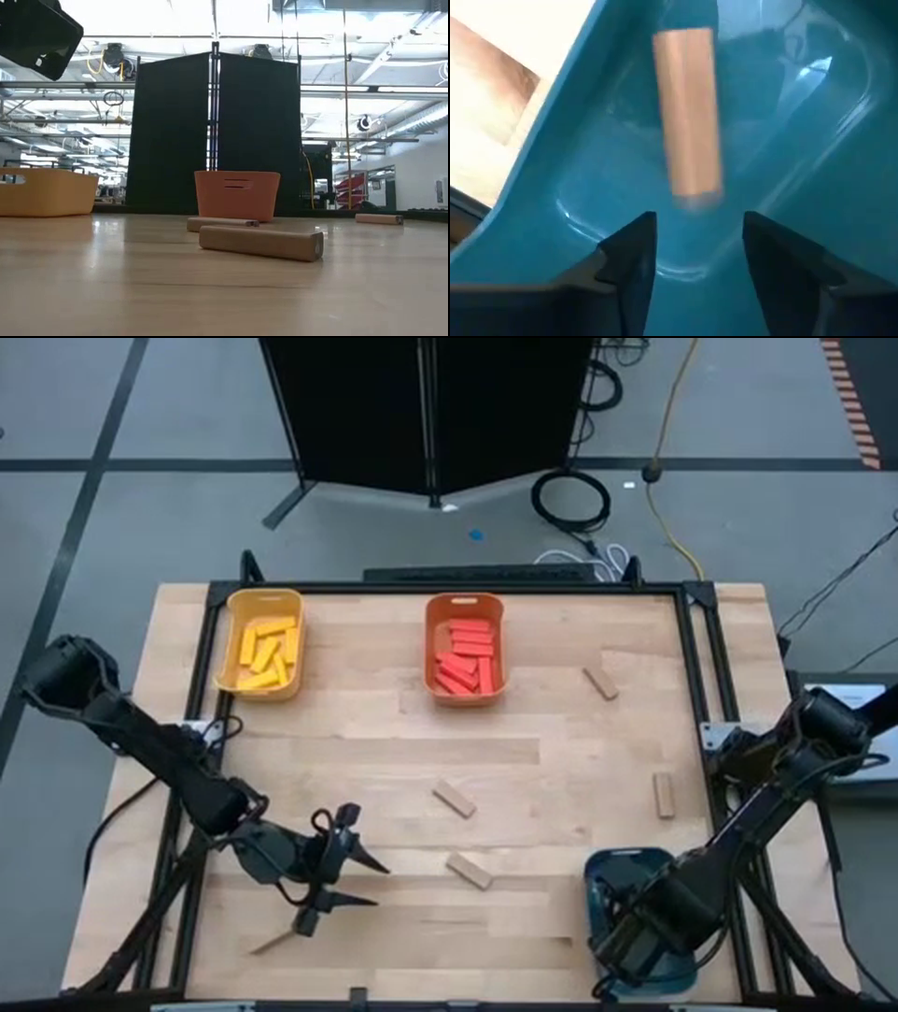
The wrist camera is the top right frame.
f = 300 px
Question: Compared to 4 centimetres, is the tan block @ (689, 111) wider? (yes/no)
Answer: No

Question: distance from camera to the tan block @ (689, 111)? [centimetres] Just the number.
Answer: 13.5

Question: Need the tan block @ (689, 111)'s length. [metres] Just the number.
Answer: 0.078

